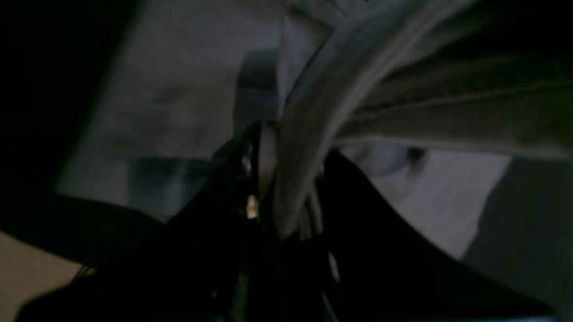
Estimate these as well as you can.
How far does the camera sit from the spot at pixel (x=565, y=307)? 241 mm.
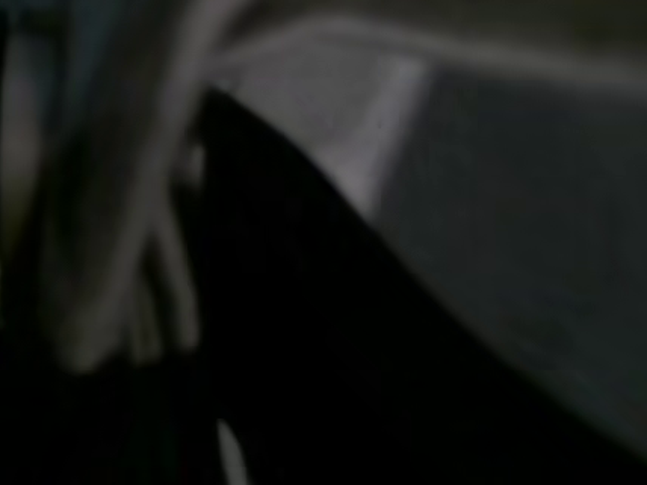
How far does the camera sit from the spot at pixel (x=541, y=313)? 246 mm.
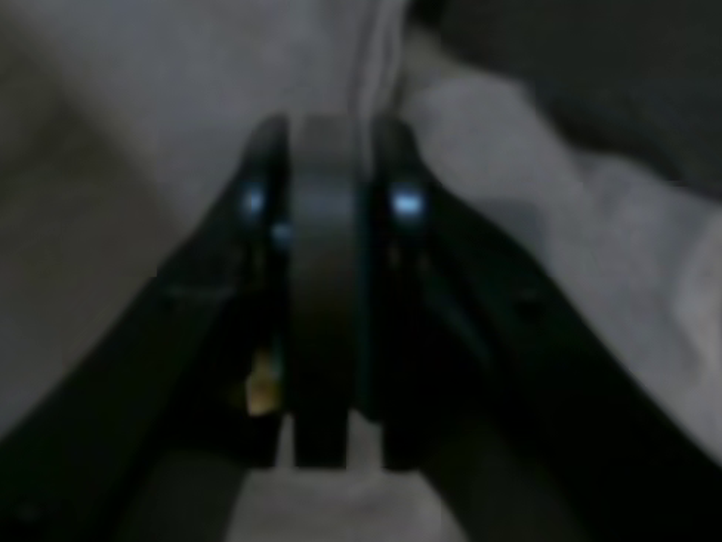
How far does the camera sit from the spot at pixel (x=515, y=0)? 168 mm.
